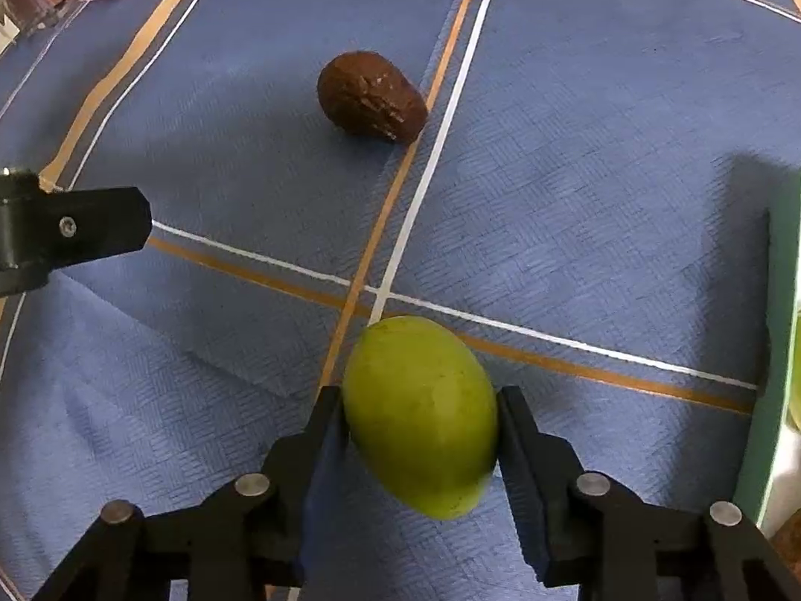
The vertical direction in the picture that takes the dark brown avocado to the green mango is down.
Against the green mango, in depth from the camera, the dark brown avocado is farther.
